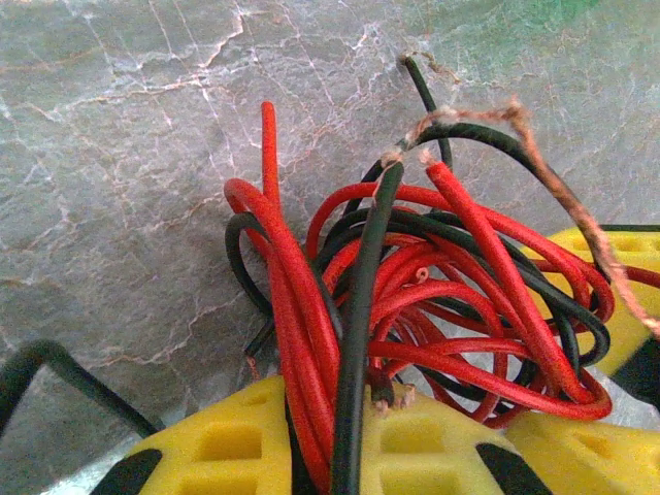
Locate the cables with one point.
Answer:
[413,288]

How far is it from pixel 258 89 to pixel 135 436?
9.5 centimetres

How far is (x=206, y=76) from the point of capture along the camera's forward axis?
0.104 metres

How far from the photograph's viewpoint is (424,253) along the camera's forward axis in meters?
0.095

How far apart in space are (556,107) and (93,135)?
0.218m

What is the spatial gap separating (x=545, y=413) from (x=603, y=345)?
0.081 ft

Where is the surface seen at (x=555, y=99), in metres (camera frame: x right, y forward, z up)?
(0.121, 0.211, 0.078)

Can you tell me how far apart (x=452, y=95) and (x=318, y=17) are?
66mm

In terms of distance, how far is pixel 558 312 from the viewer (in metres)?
0.097

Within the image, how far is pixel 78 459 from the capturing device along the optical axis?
9.1 centimetres

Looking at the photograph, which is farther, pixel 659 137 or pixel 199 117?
pixel 659 137

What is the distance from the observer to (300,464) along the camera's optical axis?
0.068 m

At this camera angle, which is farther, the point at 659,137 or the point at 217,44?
the point at 659,137

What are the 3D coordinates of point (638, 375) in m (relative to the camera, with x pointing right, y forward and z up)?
(0.119, 0.152, -0.048)

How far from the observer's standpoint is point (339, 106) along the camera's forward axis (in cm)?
12.9

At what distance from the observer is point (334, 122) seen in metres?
0.128

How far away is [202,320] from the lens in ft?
0.350

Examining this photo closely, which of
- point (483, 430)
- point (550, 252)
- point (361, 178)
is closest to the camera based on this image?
point (483, 430)
